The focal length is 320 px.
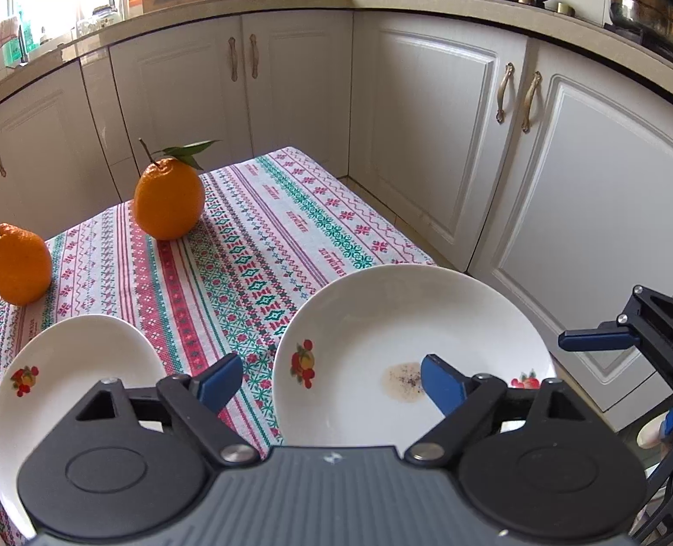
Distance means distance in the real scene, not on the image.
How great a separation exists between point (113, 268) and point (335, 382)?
0.819 ft

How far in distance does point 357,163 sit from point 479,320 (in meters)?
1.08

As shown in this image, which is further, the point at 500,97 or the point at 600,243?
the point at 500,97

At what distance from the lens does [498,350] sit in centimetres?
20.8

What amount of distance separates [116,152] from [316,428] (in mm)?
960

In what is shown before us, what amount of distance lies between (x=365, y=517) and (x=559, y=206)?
72.3 cm

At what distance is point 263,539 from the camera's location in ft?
0.12

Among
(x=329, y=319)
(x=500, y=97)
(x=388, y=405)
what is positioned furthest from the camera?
(x=500, y=97)

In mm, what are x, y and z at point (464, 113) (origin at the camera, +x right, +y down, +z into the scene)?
(311, -390, 672)

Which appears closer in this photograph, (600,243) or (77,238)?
(77,238)

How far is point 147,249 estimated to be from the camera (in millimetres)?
299

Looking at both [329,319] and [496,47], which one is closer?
[329,319]

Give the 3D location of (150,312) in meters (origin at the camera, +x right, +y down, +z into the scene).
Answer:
(-0.159, 0.032, 0.241)

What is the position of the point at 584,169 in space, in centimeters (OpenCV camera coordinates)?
(48.8, -20.7, 47.1)

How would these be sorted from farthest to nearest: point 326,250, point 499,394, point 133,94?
1. point 133,94
2. point 326,250
3. point 499,394

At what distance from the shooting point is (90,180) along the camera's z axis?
731mm

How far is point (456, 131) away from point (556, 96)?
0.30 metres

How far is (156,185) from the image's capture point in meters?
0.26

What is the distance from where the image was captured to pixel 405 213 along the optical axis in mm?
1057

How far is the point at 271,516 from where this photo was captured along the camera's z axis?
42 mm

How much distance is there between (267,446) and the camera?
0.17m

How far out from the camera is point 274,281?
0.888 ft

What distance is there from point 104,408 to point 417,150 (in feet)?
3.15
